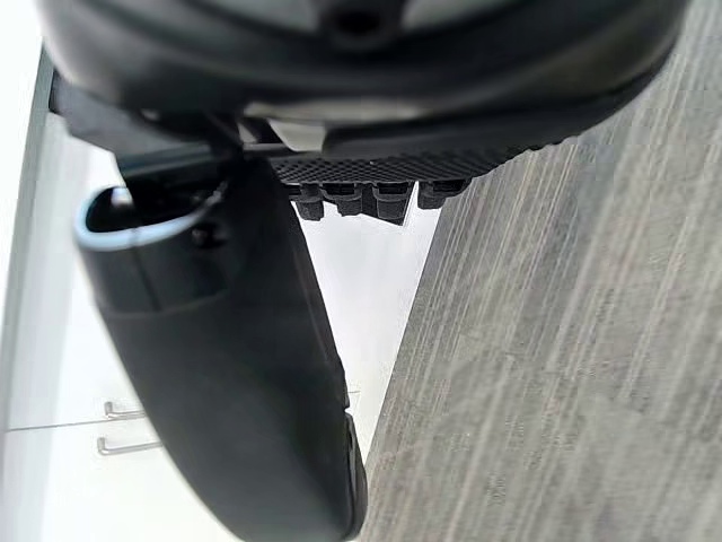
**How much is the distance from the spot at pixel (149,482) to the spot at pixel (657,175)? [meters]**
Roughly 0.972 m in a straight line.

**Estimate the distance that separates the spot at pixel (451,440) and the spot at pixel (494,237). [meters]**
About 0.449 m.

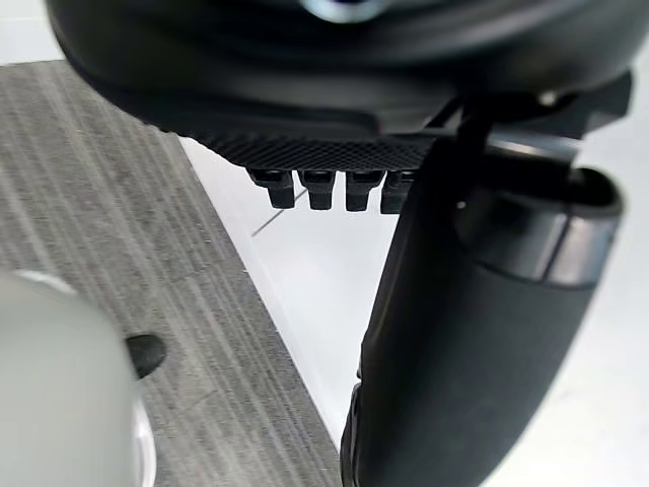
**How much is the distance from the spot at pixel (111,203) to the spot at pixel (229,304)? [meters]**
Roughly 0.268 m in a straight line.

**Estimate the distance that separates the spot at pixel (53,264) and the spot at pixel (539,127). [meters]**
About 0.640 m.

